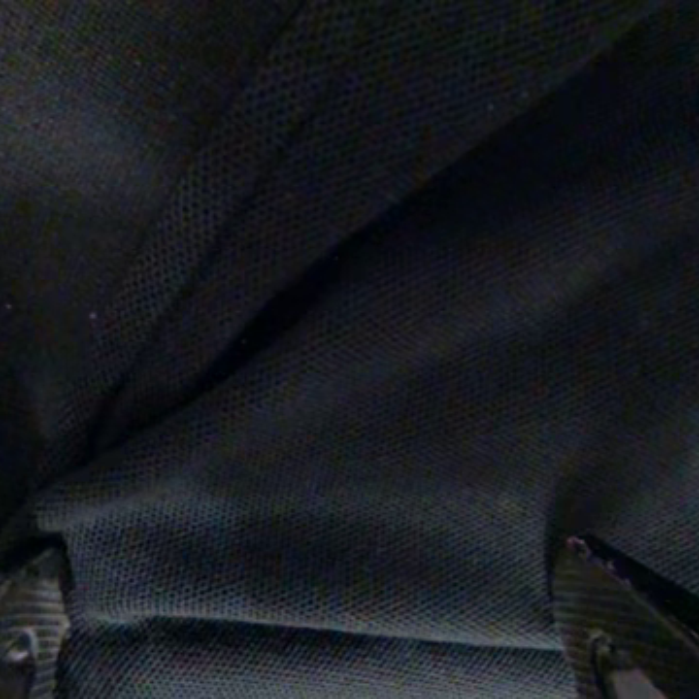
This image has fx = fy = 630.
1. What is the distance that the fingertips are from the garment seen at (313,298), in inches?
1.6in
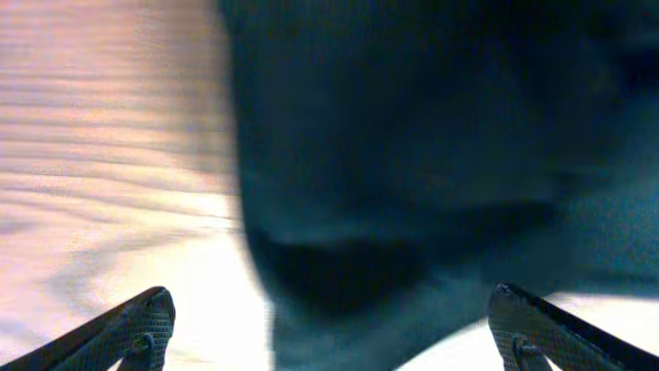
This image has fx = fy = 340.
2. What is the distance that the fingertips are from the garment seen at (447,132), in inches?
2.6in
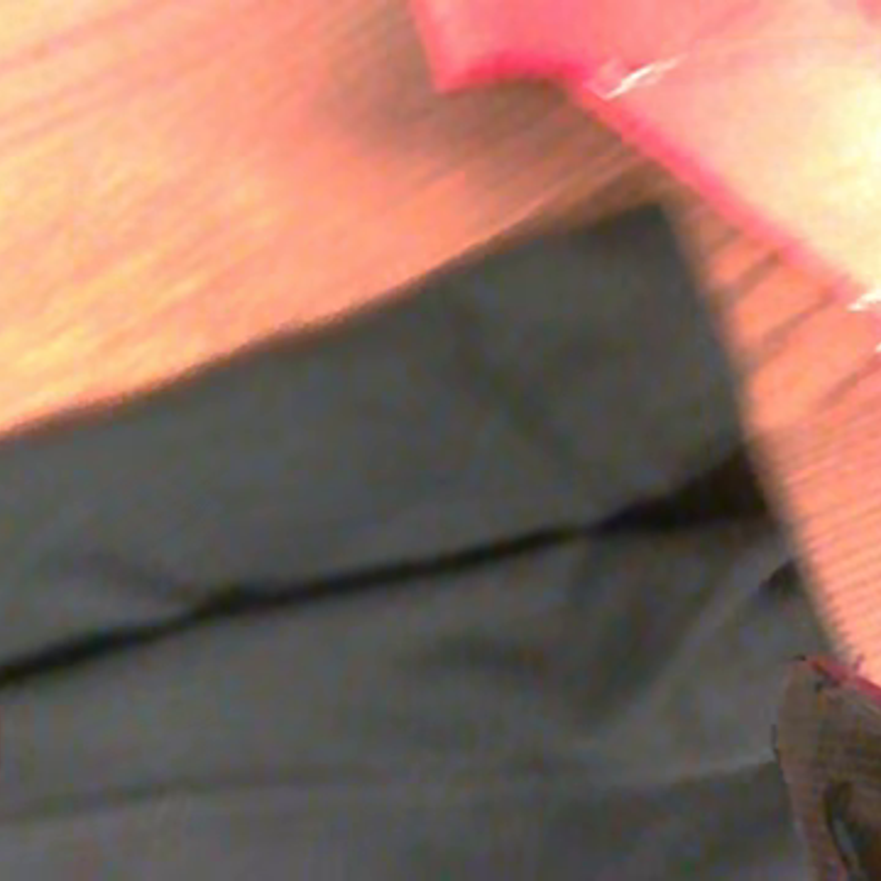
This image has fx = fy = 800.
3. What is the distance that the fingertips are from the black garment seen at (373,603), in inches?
6.8in
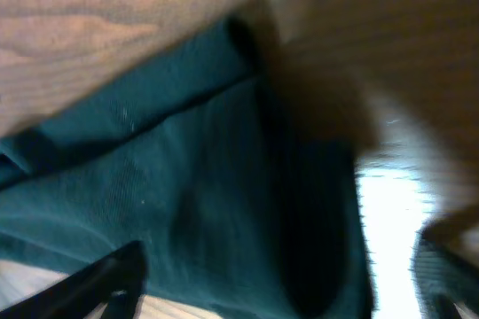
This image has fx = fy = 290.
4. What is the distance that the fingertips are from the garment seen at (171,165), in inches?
2.0in
